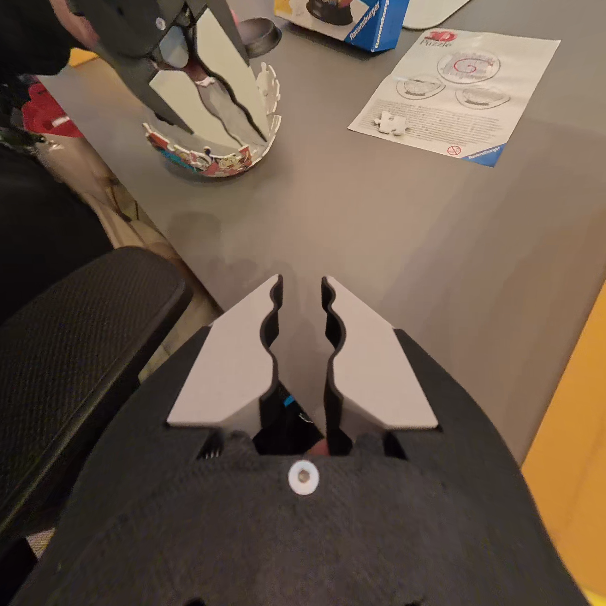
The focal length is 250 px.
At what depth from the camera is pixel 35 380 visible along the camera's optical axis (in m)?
0.128

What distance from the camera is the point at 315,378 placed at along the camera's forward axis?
18.0 cm

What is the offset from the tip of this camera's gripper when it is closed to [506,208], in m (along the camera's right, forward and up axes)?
(0.169, 0.059, 0.064)

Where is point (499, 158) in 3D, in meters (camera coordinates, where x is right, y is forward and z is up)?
(0.179, 0.232, 0.132)

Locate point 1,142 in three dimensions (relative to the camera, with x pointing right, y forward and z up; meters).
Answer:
(-0.214, 0.180, 0.113)

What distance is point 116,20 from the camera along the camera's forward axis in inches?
6.61

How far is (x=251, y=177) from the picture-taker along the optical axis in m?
0.271

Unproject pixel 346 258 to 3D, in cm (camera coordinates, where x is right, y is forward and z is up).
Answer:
(3.7, 21.5, 3.8)

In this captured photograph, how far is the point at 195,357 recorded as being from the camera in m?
0.081

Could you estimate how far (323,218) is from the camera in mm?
235

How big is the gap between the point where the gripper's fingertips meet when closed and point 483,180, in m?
0.199

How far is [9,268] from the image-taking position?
15.2cm

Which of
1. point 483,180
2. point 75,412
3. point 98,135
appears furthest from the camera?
point 98,135

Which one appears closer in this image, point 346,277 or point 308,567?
point 308,567

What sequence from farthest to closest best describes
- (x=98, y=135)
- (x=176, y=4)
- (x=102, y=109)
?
(x=102, y=109), (x=98, y=135), (x=176, y=4)

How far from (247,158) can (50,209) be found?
16.7 centimetres

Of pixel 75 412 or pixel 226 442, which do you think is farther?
pixel 75 412

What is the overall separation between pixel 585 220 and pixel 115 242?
41.7 centimetres

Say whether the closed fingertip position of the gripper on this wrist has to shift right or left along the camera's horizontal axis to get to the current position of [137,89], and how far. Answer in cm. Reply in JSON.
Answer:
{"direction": "left", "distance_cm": 12.6}

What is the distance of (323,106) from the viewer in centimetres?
29.9

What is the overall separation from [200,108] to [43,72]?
19.6cm

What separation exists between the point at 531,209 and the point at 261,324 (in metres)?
0.246

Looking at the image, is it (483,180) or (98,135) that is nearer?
(483,180)

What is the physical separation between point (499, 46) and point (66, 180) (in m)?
0.535

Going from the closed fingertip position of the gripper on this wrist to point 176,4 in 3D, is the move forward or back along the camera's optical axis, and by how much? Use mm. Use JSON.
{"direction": "forward", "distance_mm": 22}

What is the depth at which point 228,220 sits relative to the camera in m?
0.251
